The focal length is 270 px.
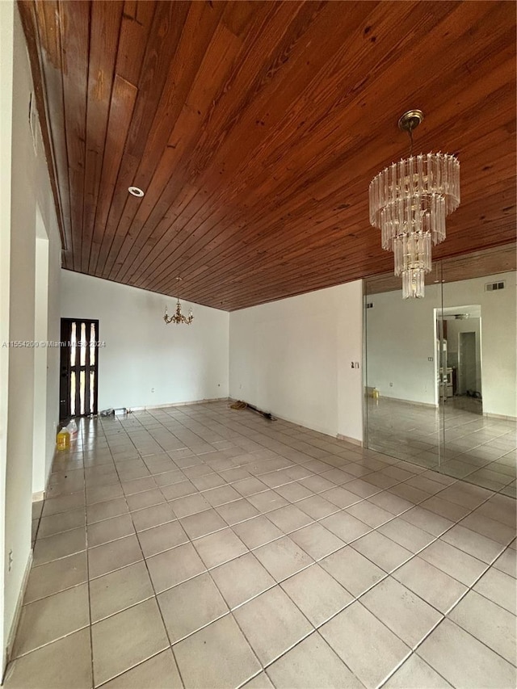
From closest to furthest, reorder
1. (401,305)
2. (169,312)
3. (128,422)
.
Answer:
1. (401,305)
2. (128,422)
3. (169,312)

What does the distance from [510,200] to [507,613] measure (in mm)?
2775

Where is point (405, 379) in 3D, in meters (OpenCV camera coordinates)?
(2.47, 0.58, 4.50)

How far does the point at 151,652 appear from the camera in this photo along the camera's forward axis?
1305 mm

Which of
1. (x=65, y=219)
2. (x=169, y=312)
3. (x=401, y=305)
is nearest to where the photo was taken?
(x=65, y=219)

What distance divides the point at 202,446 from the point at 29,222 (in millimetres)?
3524

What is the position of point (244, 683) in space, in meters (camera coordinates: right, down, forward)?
(-0.06, 1.50, 1.19)

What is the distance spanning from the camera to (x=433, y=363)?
13.4 feet

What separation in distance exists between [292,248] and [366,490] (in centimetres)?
288

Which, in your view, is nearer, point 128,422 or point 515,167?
point 515,167

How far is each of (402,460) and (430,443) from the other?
617mm

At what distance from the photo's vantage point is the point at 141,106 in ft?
5.20

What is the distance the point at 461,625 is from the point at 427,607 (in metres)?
0.16

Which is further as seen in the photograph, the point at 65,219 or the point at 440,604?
the point at 65,219

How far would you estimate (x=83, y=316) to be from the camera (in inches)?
235

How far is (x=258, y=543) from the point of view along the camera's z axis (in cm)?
207

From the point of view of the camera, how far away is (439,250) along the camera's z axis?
10.1ft

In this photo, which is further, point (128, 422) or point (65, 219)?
point (128, 422)

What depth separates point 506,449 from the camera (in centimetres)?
337

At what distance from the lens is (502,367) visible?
3.34 meters

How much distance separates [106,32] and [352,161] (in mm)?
1484

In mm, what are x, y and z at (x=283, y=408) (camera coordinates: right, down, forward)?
(535, 1385, 5820)

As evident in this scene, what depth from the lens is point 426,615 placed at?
4.91ft
